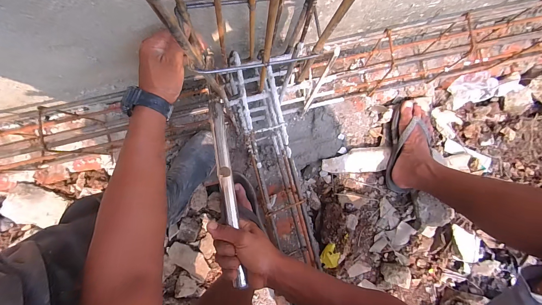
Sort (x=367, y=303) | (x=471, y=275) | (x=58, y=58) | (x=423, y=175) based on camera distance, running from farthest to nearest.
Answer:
(x=471, y=275), (x=423, y=175), (x=58, y=58), (x=367, y=303)

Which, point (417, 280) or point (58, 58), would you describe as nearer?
point (58, 58)

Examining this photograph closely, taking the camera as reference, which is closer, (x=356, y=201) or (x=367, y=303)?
(x=367, y=303)

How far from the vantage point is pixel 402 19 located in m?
0.606

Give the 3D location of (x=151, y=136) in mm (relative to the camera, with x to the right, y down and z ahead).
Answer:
(-167, -22, 356)

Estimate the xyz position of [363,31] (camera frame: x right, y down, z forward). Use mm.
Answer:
(226, -295, 621)

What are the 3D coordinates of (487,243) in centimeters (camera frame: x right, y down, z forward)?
(58.8, 24.7, 69.1)

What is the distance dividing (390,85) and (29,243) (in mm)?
813

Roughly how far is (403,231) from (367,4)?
0.617 m

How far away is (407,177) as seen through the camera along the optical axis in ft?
2.210

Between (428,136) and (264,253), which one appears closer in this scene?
(264,253)

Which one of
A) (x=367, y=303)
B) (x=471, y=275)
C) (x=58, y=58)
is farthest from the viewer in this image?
(x=471, y=275)

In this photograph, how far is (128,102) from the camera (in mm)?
373

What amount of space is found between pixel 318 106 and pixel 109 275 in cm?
58.2

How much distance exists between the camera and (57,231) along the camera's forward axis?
35.7 cm

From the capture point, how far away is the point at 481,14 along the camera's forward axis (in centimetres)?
70.5

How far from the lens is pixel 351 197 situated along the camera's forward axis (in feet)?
2.464

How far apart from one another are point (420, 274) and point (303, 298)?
1.872 feet

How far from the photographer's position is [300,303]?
376 mm

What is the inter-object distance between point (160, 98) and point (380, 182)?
641 millimetres

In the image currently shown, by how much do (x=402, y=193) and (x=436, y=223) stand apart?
113 mm

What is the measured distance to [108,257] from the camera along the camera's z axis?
29.2 cm

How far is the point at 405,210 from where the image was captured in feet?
2.448
